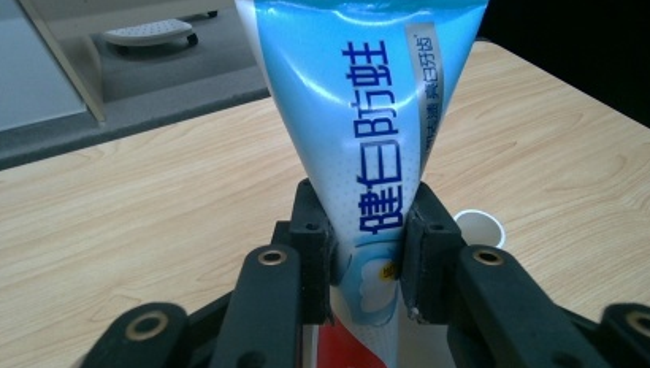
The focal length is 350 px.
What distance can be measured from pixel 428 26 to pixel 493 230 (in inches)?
4.06

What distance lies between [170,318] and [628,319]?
7.7 centimetres

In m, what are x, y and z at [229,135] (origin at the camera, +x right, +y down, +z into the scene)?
(-0.097, -0.049, 0.349)

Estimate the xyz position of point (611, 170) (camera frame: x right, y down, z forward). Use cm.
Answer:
(25.9, -1.2, 30.8)

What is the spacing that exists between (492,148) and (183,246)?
29.0 cm

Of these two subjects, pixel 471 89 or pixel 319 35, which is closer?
pixel 319 35

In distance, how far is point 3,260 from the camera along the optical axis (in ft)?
0.83

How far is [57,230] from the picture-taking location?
27.1 centimetres

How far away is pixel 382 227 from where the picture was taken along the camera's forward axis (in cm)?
8.6

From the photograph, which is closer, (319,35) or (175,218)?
(319,35)

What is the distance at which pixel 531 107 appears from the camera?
0.38 metres

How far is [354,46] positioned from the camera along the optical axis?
0.256 feet

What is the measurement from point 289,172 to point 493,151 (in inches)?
7.71

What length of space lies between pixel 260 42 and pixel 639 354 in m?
0.09

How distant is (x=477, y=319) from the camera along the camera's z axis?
0.06 m

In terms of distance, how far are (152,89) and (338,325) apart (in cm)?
171.1

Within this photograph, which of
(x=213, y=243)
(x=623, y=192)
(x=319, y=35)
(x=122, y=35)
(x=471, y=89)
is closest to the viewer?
(x=319, y=35)

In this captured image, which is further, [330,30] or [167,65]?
[167,65]

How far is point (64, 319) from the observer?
8.80 inches

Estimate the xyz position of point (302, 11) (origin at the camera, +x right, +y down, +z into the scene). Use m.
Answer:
(-0.005, -0.039, 0.077)

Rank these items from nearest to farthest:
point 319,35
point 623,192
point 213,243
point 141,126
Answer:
1. point 319,35
2. point 213,243
3. point 623,192
4. point 141,126

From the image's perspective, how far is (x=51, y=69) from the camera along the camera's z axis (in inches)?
46.05

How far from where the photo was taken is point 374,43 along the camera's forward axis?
0.08 metres
